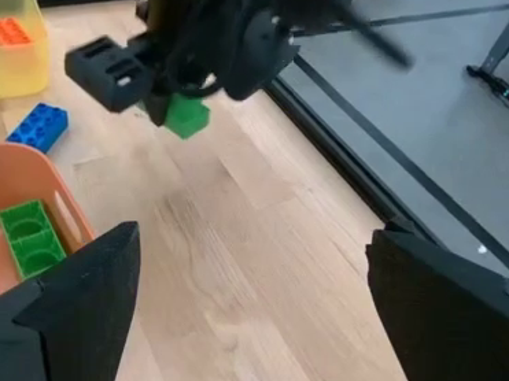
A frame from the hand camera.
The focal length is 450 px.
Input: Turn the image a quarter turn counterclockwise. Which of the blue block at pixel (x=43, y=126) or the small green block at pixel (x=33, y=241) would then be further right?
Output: the small green block
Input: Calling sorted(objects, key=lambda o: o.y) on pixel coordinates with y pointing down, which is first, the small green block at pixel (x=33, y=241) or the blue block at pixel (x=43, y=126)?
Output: the blue block
